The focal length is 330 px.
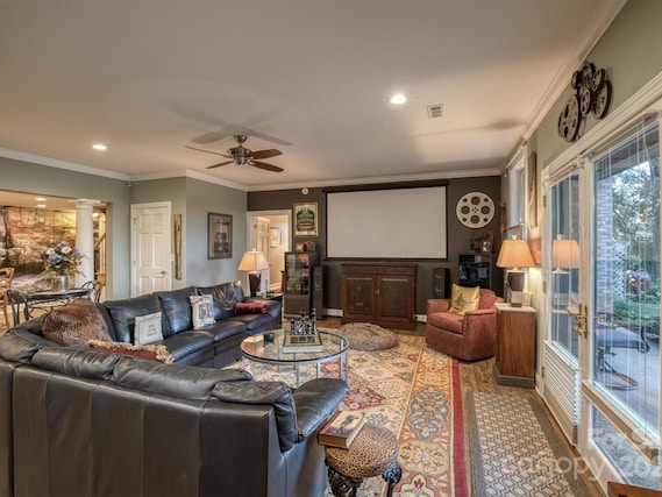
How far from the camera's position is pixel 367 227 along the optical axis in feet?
20.8

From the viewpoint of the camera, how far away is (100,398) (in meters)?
1.39

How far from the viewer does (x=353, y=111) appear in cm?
314

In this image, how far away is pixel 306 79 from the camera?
2.56m

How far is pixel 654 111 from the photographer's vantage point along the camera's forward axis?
1.37 meters

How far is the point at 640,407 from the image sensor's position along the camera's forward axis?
1541 millimetres

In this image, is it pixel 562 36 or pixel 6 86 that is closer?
pixel 562 36

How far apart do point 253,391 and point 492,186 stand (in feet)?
18.0

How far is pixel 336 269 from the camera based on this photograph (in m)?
6.60

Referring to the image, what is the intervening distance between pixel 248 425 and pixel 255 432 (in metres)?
0.03

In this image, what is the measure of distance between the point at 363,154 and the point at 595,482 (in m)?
4.00

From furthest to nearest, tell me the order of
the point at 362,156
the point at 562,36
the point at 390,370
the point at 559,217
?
1. the point at 362,156
2. the point at 390,370
3. the point at 559,217
4. the point at 562,36

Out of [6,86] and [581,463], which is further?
[6,86]

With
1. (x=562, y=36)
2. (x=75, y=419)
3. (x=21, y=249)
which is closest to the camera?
(x=75, y=419)

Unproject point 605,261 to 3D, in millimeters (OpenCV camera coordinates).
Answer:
(1630, 76, 1922)

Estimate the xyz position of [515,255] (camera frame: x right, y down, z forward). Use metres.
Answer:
(1.87, 0.07, 3.28)

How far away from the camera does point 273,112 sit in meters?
3.18

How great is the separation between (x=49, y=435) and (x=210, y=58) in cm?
236

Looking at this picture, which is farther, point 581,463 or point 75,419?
point 581,463

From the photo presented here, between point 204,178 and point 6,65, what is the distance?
11.7 ft

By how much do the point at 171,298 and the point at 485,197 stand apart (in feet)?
16.5

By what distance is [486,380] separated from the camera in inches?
134

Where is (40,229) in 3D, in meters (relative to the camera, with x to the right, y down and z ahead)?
(-7.06, -0.45, 8.07)
